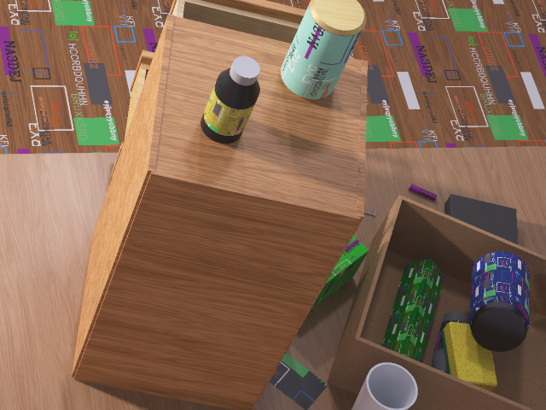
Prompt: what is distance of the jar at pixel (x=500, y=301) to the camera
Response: The depth of the jar at pixel (x=500, y=301) is 2.12 metres.

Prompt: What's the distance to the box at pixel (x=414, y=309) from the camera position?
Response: The camera sees the box at pixel (x=414, y=309) at a depth of 2.20 metres.

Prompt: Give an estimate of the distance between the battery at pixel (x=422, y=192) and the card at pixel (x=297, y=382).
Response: The straight-line distance between the battery at pixel (x=422, y=192) and the card at pixel (x=297, y=382) is 0.41 metres.

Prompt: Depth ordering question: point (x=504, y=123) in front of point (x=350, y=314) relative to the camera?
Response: No.

